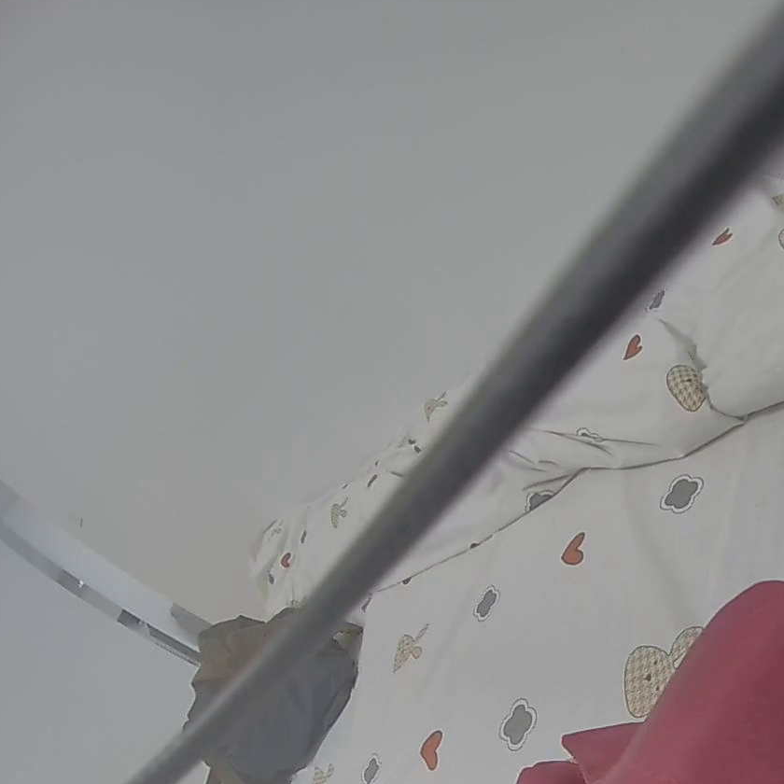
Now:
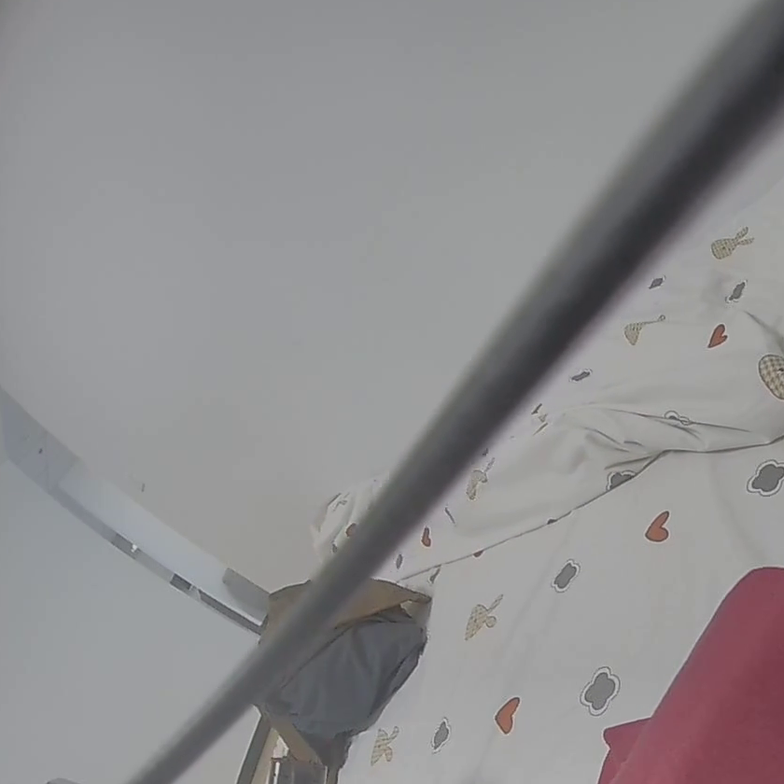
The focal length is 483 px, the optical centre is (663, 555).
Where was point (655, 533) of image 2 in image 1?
[571, 555]
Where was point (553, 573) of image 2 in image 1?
[475, 600]
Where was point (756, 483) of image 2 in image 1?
[669, 499]
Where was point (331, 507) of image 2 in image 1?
[267, 536]
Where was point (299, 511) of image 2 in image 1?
[236, 541]
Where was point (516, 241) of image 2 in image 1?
[438, 257]
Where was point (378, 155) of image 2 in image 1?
[298, 174]
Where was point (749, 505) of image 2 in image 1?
[661, 523]
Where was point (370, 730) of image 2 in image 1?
[307, 768]
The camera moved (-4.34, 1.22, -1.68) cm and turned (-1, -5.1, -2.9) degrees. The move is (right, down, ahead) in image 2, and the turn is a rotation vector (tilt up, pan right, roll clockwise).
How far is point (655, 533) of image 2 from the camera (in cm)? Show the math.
In image 1: (571, 555)
Lens distortion: small
Corrected for the turn = (571, 555) rotated by (1, 5.1, 2.9) degrees = (615, 543)
Disparity in x = 615 - 655 = -40 px
Pixels from centre = 615 - 663 = -48 px
Depth = (focal length * move right - pixels from centre * move ahead) / disparity = (483 * (-4.34) - (-48) * (-1.68)) / (-40) = (-2096.22 - 80.64) / (-40) = -2176.86 / (-40) = 54.4 cm
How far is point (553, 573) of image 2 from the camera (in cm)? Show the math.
In image 1: (475, 600)
Lens distortion: too large to triangulate
Depth by eye ≈ 62.9 cm
